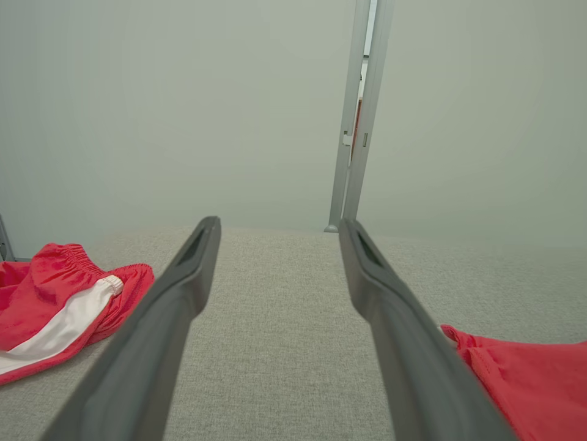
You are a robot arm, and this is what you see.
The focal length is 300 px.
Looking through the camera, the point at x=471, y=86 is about 734 mm away.
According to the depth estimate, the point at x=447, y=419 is 54 mm from the camera.
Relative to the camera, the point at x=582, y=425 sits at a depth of 226 mm.
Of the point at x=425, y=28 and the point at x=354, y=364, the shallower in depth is the point at x=354, y=364.
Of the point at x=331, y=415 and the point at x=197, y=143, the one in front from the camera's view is the point at x=331, y=415.
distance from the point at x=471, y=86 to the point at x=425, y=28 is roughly 178 mm
